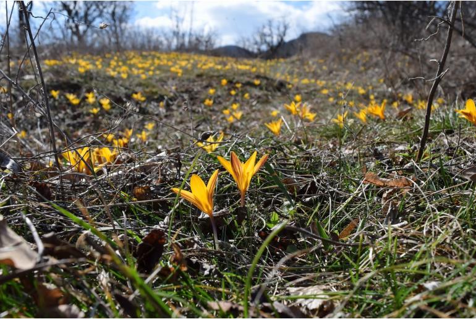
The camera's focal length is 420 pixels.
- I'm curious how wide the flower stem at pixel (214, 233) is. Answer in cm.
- 0.3 centimeters
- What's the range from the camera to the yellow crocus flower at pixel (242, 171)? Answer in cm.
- 32.6 centimeters
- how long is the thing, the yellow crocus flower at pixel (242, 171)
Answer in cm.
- 4.3 centimeters
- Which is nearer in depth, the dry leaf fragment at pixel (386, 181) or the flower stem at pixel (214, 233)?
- The flower stem
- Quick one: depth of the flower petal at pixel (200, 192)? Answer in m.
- 0.316 meters
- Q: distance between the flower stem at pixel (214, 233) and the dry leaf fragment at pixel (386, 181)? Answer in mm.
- 169 millimeters
